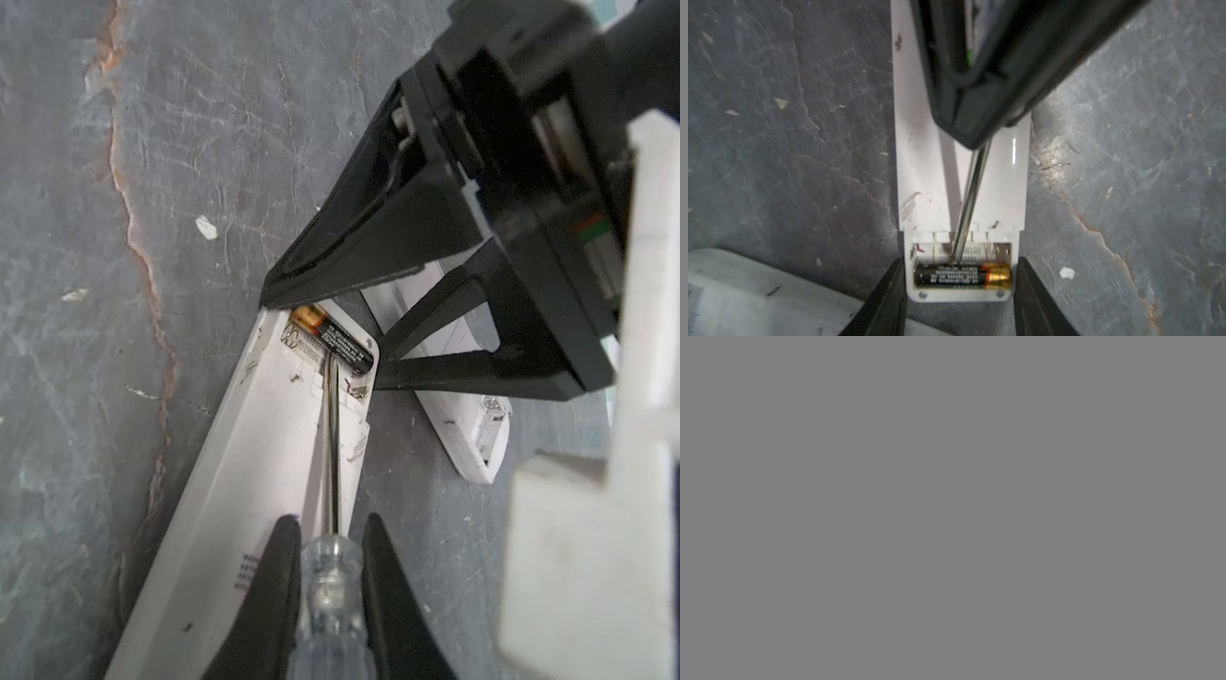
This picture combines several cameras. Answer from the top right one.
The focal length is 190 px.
1. How would the gripper need to translate, in its own coordinates, for its tips to touch the white remote control near (926, 174)? No need to be exact.
left by 1 centimeter; up by 5 centimeters; forward by 1 centimeter
